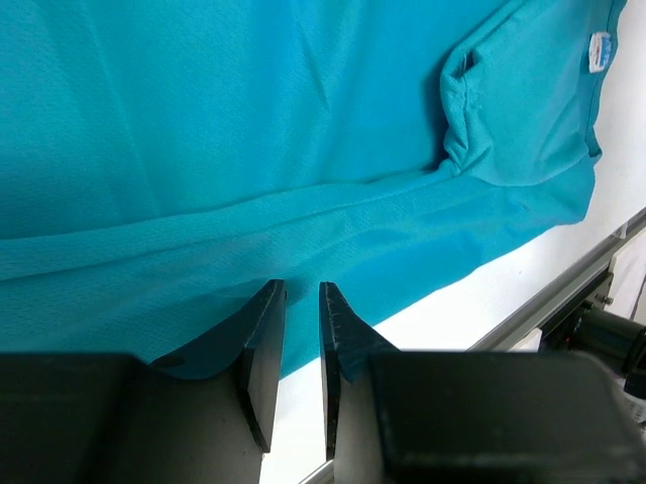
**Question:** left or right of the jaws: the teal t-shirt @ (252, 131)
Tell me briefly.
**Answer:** Left, judging by the image.

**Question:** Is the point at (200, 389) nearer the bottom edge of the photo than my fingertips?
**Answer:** Yes.

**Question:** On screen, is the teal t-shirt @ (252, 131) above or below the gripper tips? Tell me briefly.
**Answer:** In the photo, the teal t-shirt @ (252, 131) is above the gripper tips.

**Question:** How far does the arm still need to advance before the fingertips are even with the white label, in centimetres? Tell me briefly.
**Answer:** 20.8 centimeters more.

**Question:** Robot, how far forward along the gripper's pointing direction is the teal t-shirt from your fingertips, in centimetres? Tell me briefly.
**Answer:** Still 3.5 centimeters.

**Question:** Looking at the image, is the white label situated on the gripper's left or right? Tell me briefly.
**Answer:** Confirmed: right.

